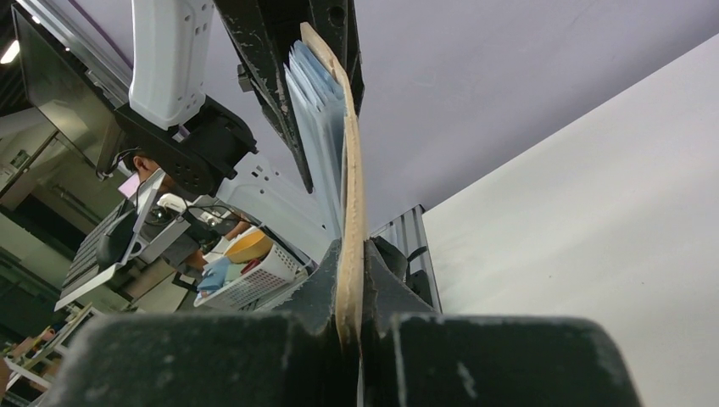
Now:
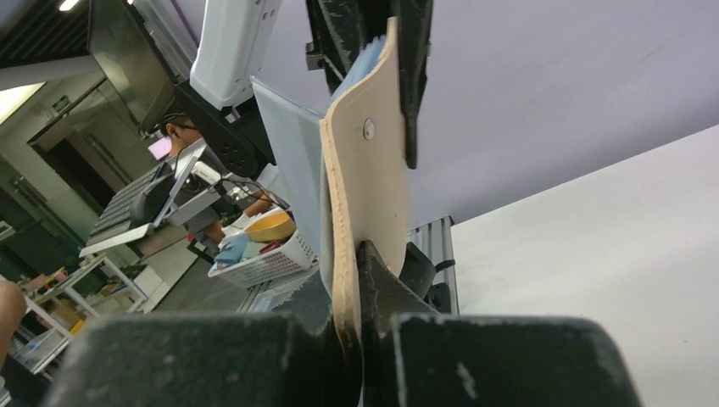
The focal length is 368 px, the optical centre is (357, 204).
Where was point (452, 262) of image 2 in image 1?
[424, 248]
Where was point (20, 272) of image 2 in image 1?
[5, 339]
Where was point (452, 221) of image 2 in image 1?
[423, 209]
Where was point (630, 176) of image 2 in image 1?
[578, 137]
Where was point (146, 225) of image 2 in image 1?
[113, 266]
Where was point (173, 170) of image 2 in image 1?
[135, 205]
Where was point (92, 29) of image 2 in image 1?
[28, 78]
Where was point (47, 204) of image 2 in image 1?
[22, 264]
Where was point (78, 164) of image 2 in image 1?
[48, 218]
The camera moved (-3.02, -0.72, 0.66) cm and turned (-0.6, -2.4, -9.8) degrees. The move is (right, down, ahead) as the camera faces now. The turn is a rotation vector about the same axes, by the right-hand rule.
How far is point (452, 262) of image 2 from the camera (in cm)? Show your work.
Same point in image 1: (424, 248)
Lens distortion: small
With the camera's turn undone = (424, 248) rotated by (0.6, 2.4, 9.8) degrees = (432, 257)
Parallax in x = 432 − 452 = -20 px
Pixels from centre = 432 − 357 = 75 px
Depth = (focal length × move right − pixels from centre × move ahead) ÷ parallax = (368 × (-3.02) − 75 × 0.66) ÷ (-20) = (-1111.36 − 49.5) ÷ (-20) = -1160.86 ÷ (-20) = 58.0 cm
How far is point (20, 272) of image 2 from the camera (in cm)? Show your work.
Same point in image 1: (5, 339)
Lens distortion: small
With the camera's turn undone = (5, 339) rotated by (0.6, 2.4, 9.8) degrees = (18, 272)
Parallax in x = 18 − 20 = -2 px, too small to triangulate
Depth ≈ 391.9 cm
